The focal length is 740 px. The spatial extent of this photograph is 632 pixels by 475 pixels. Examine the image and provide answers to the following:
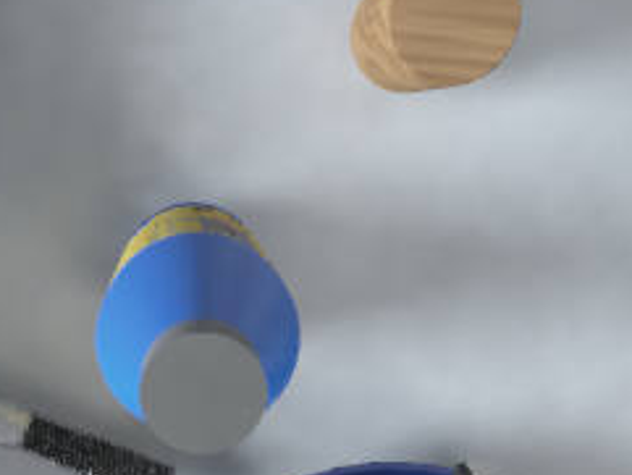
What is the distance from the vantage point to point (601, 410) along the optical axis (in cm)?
35.2

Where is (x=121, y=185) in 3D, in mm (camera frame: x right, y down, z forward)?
(-79, -21, 299)

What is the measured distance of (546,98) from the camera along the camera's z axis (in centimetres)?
32.5

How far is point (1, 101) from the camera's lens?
0.286 meters

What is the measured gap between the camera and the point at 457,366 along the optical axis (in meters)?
0.337

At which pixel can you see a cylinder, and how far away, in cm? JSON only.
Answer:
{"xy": [439, 19], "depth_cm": 25.8}

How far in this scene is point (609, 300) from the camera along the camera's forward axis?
344mm

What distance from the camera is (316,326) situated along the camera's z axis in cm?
32.2

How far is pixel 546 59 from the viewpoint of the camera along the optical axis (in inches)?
12.70

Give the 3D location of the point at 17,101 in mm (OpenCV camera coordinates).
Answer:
(-118, -54, 287)

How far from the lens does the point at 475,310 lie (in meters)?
0.334

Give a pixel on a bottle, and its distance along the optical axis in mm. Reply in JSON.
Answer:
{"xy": [197, 358], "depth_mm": 166}
